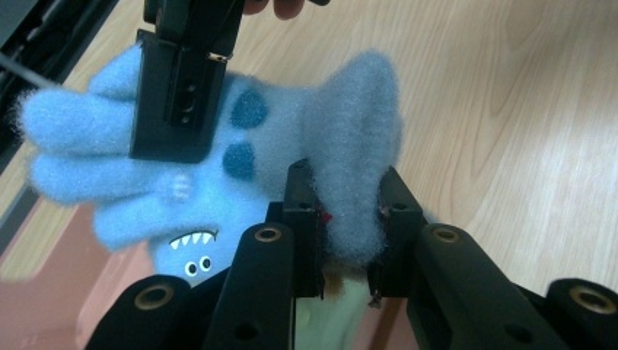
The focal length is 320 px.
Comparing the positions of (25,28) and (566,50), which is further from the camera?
(25,28)

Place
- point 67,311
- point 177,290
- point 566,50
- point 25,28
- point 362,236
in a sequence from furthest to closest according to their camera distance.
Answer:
point 25,28, point 67,311, point 566,50, point 362,236, point 177,290

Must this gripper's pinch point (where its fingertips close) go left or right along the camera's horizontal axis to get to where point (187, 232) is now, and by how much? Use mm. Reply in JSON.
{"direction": "left", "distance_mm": 59}

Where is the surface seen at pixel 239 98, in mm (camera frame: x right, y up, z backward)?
(-26, 29, -118)

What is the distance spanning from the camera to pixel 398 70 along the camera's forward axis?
0.261 m

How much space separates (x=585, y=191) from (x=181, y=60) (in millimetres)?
233

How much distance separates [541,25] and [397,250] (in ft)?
0.854

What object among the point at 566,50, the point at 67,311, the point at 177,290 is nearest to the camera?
the point at 177,290

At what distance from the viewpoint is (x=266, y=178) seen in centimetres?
10.2

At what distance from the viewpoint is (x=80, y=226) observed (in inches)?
9.68

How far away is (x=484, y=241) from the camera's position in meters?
0.199

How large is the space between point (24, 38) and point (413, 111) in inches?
88.14

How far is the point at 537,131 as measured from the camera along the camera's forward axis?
212 mm

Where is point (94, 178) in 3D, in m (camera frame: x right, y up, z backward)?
(-0.075, -0.001, -0.110)

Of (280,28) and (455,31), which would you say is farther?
(280,28)

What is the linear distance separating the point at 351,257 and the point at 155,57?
0.080 m

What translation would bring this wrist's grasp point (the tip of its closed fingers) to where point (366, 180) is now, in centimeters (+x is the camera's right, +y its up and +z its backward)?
(0.6, 0.6, 2.7)

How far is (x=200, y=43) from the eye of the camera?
3.48 inches

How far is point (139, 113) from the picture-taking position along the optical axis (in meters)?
0.098

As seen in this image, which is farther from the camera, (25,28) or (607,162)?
(25,28)

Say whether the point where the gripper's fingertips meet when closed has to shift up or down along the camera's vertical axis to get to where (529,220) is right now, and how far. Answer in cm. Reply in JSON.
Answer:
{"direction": "down", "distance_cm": 2.1}

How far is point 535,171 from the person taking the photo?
204 millimetres

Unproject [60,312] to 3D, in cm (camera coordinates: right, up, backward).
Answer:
(-19.6, -10.8, -24.8)

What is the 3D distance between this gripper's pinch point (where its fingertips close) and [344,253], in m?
0.035

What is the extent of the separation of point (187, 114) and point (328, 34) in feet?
0.758

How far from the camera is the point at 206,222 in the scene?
0.118m

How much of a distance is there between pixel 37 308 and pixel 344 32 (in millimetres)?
334
